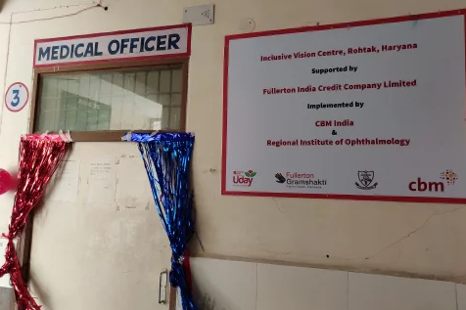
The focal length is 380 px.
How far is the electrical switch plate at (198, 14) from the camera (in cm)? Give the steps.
Edge pixels: (183, 15), (214, 14)
Actual size ≈ 17.6 cm
Size in pixels = √((214 - 183)² + (15 - 14)²) = 31 px
Distance from the camera = focal length × actual size / size in pixels = 380 × 17.6 / 31 = 215.7 cm
